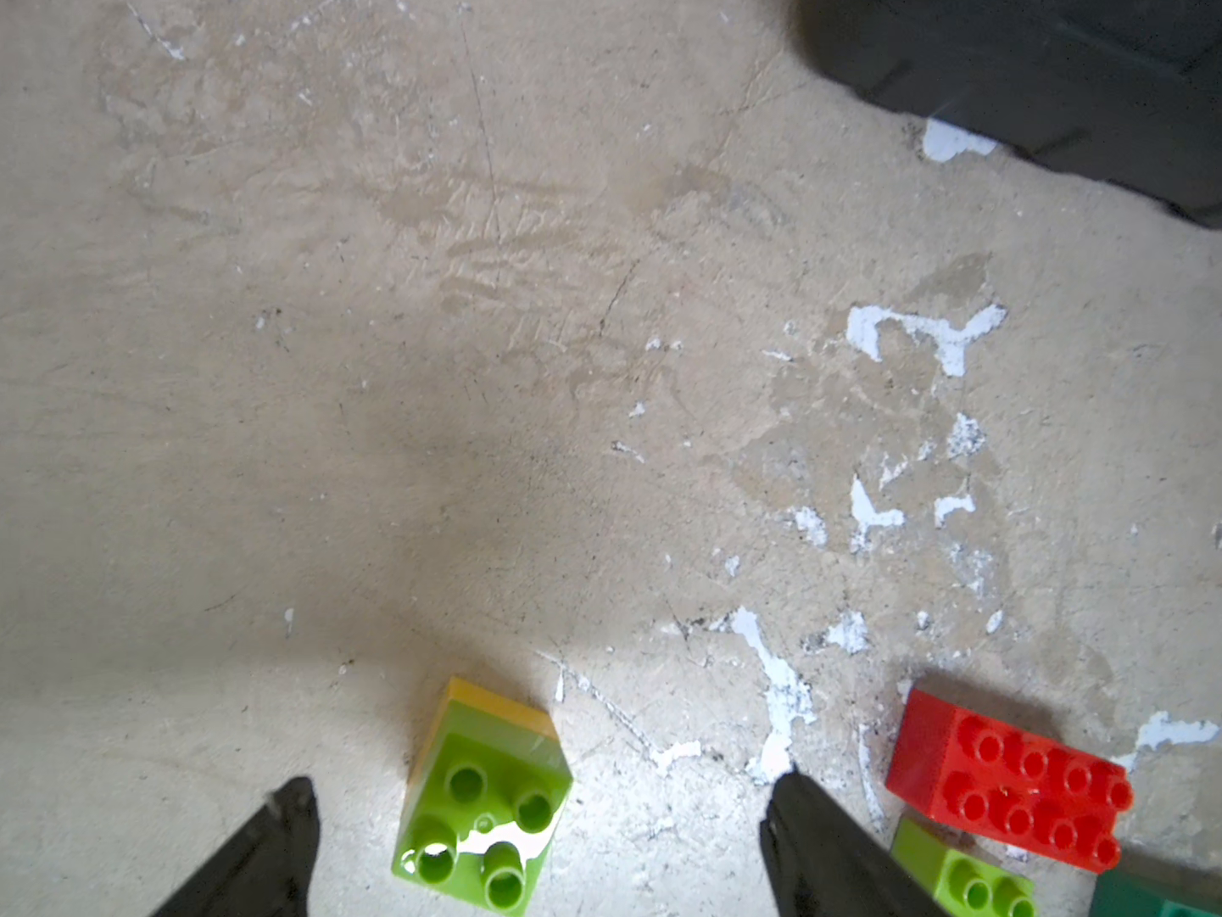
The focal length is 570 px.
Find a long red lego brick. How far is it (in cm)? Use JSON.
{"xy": [989, 778], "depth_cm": 16.8}
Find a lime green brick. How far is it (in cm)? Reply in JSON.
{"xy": [972, 887], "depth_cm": 16.5}
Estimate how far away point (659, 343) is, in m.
0.176
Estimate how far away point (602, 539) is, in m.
0.171
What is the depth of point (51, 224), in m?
0.151
